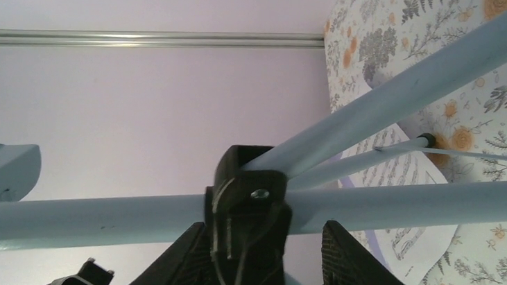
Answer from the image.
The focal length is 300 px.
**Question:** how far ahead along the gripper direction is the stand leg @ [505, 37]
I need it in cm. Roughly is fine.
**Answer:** In the gripper's forward direction, the gap from the tips to the stand leg @ [505, 37] measures 2 centimetres.

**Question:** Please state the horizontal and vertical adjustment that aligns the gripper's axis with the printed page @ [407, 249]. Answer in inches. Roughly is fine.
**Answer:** To line the gripper up with the printed page @ [407, 249] in its own frame, it should move 8 inches right and 10 inches down.

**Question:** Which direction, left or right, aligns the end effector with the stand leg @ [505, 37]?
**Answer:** With the gripper as reference, the stand leg @ [505, 37] sits to the right.

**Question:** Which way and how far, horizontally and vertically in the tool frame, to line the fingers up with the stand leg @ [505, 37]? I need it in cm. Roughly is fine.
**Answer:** The alignment correction needed for the stand leg @ [505, 37] in the tool frame is 7 centimetres right and 6 centimetres up.

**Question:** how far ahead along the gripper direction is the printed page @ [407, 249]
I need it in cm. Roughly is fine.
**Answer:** For the fingertips to be even with the printed page @ [407, 249], the arm must advance 25 centimetres.

